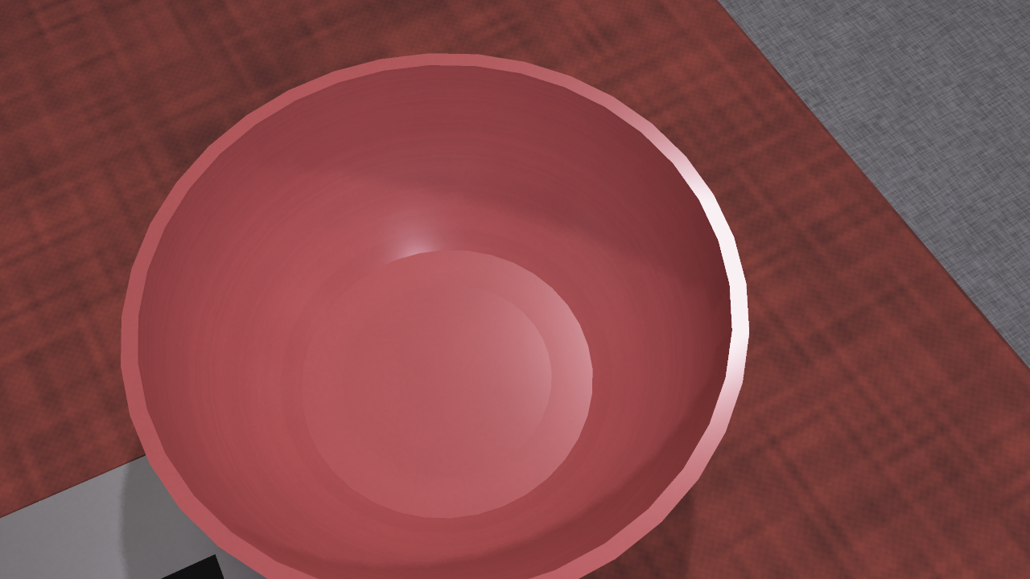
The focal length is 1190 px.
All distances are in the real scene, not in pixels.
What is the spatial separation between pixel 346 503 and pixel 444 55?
0.091 meters

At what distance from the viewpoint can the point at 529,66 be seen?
0.238 meters

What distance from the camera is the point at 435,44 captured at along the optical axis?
0.293 meters

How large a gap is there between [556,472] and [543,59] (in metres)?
0.108

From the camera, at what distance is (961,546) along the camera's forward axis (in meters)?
0.233

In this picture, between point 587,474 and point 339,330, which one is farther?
point 339,330

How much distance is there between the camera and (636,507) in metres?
0.207

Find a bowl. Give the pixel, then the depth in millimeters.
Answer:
(434, 326), 249 millimeters

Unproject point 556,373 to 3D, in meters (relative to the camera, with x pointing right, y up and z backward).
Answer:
(0.008, -0.017, -0.244)

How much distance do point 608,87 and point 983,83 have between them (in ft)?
3.001

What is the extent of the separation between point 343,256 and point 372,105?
33 millimetres

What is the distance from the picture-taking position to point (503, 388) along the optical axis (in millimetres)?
243

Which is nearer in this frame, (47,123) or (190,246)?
(190,246)

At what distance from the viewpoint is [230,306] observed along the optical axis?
0.238 m

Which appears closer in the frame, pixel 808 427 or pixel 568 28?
pixel 808 427

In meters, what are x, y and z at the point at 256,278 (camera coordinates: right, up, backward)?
(-0.053, 0.002, -0.243)

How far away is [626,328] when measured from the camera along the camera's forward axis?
24.2 cm

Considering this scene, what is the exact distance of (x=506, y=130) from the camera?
248mm
